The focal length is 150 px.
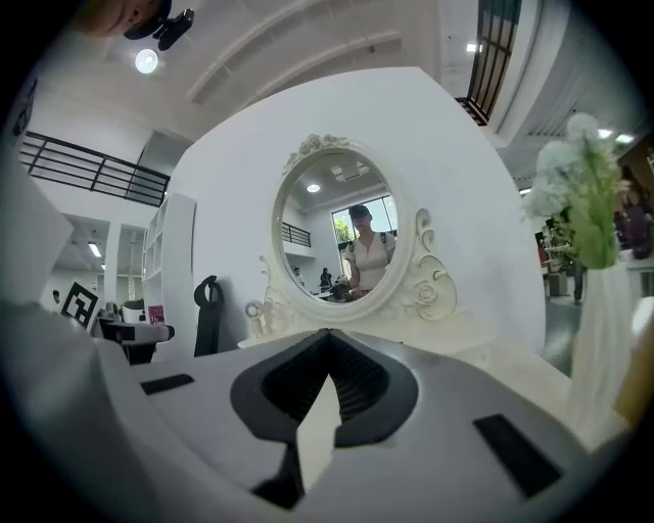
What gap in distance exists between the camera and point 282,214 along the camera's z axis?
655 millimetres

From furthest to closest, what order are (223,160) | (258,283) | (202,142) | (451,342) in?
(202,142), (223,160), (258,283), (451,342)

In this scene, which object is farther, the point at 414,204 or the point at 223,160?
the point at 223,160

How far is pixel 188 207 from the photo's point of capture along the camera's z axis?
3.613 feet

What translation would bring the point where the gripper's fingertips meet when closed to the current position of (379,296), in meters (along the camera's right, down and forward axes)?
(0.155, 0.057, 0.315)

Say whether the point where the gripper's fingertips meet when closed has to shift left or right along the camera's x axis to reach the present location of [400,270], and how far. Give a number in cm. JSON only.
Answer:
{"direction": "right", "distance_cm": 20.8}

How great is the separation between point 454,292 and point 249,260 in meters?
0.822

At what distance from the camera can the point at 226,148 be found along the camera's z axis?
1.052 m

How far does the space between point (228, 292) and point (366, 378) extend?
940 millimetres

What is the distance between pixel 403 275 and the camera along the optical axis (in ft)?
1.321

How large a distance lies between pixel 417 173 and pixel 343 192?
27.2 cm

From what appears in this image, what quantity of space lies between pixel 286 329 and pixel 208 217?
1050mm

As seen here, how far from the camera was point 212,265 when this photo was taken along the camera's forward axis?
89.3cm

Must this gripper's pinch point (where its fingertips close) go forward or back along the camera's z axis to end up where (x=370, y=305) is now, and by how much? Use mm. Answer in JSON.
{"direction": "forward", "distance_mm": 322}

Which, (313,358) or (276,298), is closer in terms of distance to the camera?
(313,358)

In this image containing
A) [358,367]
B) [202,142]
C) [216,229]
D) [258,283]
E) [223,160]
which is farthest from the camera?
[202,142]

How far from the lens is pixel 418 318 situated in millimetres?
378

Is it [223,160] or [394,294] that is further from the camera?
[223,160]

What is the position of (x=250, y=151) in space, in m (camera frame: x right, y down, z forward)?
(-0.505, -0.702, 0.836)

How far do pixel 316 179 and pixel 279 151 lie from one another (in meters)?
0.319

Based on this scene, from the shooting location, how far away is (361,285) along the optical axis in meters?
0.499

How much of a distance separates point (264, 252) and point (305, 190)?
1.059ft

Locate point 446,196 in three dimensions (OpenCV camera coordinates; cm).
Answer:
(36.9, -19.3, 39.5)

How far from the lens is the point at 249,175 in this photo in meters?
0.796

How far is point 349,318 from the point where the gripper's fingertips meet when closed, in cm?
37.4

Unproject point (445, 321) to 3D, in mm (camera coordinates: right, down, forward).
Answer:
(318, 171, 344)

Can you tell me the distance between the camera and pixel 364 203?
0.528m
